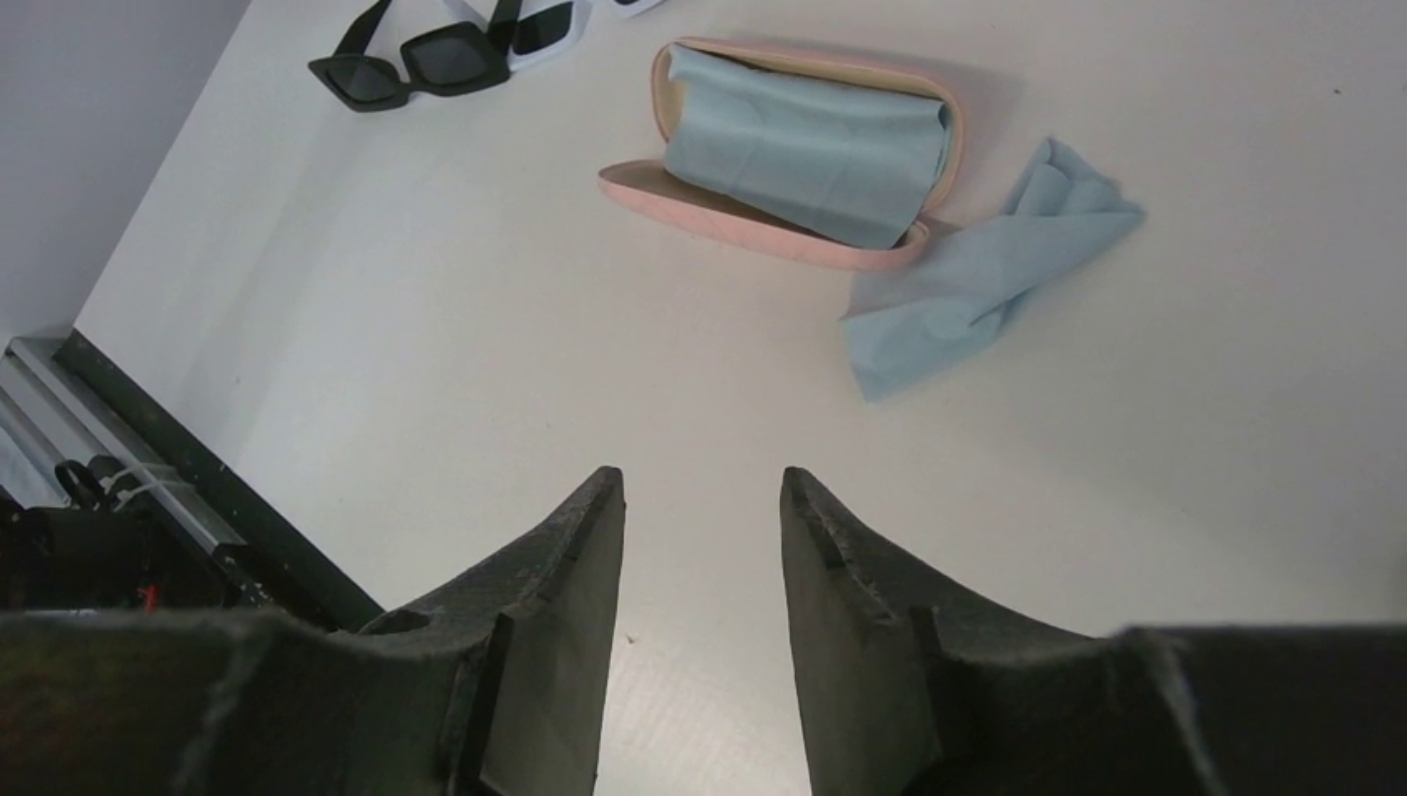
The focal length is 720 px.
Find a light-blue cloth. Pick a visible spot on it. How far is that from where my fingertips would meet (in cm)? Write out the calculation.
Where the fingertips would meet: pixel (700, 480), depth ≈ 14.9 cm
Light-blue cloth: pixel (925, 315), depth ≈ 29.2 cm
Ahead = object depth − fingertip depth = 29.2 − 14.9 = 14.3 cm
Right of the fingertips ≈ 9.0 cm
Down from the fingertips ≈ -5.1 cm
Straight-line distance = √(ahead² + right² + down²) = √(14.3² + 9.0² + (-5.1)²) = 17.6 cm
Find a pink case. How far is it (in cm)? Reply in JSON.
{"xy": [642, 186], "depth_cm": 33.5}
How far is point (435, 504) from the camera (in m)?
0.395
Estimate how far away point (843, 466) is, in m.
0.311
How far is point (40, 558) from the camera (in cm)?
40.0
